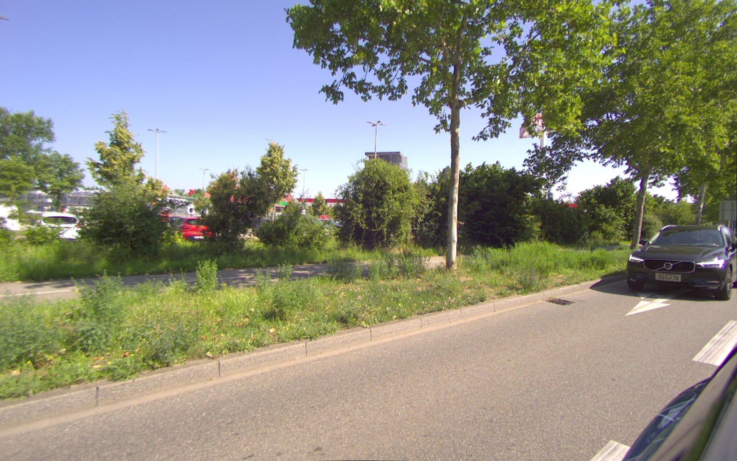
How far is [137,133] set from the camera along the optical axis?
1836 centimetres

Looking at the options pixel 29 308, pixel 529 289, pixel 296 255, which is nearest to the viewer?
pixel 29 308

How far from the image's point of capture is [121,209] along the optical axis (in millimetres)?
11065

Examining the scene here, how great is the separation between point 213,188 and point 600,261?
13.2 m

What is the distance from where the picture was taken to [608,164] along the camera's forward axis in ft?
70.8

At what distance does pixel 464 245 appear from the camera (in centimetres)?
2122

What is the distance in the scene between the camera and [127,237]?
11335 millimetres

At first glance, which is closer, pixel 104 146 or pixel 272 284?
pixel 272 284

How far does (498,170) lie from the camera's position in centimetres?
2315

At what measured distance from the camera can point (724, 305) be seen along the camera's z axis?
299 inches

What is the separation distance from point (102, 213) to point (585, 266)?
595 inches

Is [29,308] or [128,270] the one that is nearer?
[29,308]

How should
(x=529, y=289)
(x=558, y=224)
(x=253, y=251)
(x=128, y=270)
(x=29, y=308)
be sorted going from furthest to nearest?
1. (x=558, y=224)
2. (x=253, y=251)
3. (x=128, y=270)
4. (x=529, y=289)
5. (x=29, y=308)

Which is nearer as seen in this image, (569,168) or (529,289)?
(529,289)

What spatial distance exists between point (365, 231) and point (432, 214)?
14.6 ft

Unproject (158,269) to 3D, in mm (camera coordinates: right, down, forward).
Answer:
(-5741, 1163, 10688)

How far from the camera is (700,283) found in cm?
827

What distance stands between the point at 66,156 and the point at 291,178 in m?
36.7

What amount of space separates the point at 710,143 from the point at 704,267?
17343 millimetres

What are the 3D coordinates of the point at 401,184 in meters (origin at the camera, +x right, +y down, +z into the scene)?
(1.61, -1.70, 16.21)

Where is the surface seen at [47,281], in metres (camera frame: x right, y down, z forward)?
(-7.41, 1.24, 8.92)

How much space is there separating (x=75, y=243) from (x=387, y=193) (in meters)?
10.8

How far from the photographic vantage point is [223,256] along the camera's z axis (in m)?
12.5
